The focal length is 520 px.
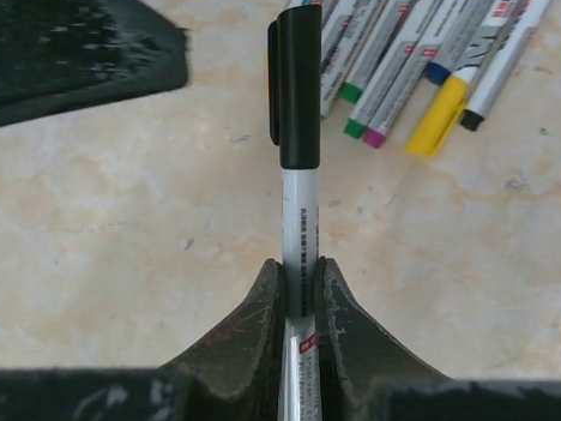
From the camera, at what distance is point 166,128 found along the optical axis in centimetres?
29.3

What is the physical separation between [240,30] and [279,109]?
161 mm

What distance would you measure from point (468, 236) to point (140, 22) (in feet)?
0.624

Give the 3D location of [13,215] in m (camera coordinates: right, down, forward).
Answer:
(-0.160, 0.003, 0.323)

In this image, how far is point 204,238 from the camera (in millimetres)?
284

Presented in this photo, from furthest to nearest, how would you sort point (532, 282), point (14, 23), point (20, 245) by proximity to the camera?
point (20, 245) > point (532, 282) > point (14, 23)

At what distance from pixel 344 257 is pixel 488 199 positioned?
75mm

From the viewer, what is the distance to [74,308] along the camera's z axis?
0.308 m

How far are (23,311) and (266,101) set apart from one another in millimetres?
192

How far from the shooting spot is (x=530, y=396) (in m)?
0.033

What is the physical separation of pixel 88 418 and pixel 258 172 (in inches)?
9.62

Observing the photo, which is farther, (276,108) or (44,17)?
(276,108)

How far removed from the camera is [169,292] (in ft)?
0.951

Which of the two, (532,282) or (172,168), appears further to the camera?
(172,168)

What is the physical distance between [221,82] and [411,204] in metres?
0.122

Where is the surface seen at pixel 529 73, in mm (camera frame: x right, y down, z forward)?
(118, -65, 235)

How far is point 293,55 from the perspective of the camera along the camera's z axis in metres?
0.132

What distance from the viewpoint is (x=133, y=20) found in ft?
0.325

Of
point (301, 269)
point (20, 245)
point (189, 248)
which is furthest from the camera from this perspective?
point (20, 245)

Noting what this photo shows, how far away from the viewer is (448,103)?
0.780 feet

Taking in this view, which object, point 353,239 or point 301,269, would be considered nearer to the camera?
point 301,269

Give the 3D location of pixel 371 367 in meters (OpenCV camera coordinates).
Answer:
(0.013, 0.023, 0.075)

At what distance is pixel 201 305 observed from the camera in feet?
0.930
